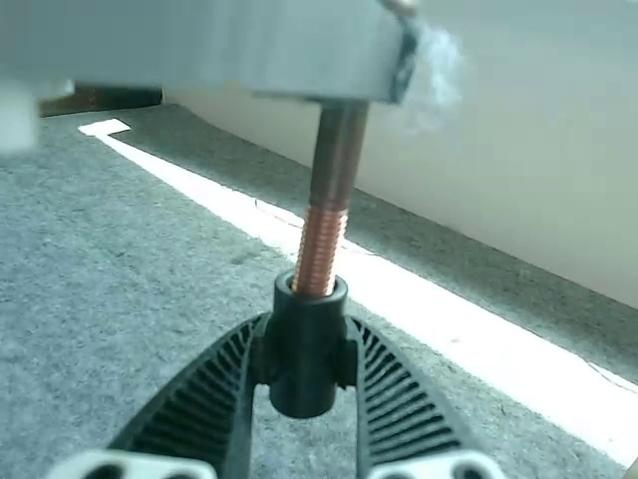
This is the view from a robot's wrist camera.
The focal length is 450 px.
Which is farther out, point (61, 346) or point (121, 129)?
Point (121, 129), by depth.
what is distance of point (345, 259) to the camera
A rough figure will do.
Around 41 cm.
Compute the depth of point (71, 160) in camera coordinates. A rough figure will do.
It's about 51 cm away.
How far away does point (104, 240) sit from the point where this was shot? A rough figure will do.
Its depth is about 38 cm.
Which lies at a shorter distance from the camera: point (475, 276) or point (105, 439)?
Point (105, 439) is nearer the lens.
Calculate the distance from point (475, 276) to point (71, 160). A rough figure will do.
Somewhere around 45 cm.
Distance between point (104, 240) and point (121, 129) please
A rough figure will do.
Best guess: 29 cm.
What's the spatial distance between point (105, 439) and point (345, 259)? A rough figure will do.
Best guess: 24 cm.
